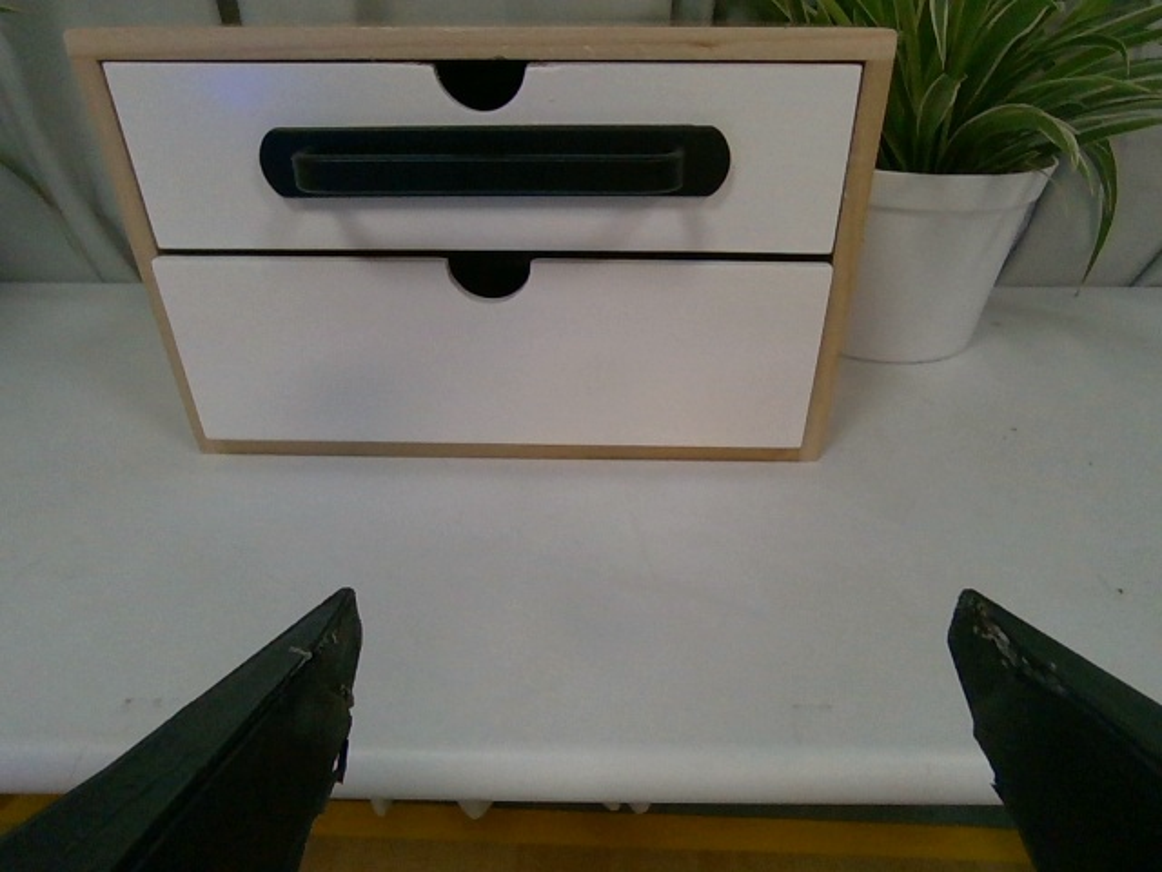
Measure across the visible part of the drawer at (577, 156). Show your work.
Actual size: about 31.8 cm
Endpoints: (129, 153), (846, 159)
Size in the image = sqrt((846 - 129)^2 + (159 - 153)^2) = 717 px
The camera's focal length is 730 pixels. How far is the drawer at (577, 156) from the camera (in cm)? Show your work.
Distance from the camera = focal length * actual size / size in the image = 730 * 31.8 / 717 = 32.4 cm
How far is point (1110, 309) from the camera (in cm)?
59.5
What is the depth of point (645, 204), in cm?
32.4
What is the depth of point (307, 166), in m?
0.30
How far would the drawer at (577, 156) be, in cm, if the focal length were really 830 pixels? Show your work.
Distance from the camera = focal length * actual size / size in the image = 830 * 31.8 / 717 = 36.8 cm
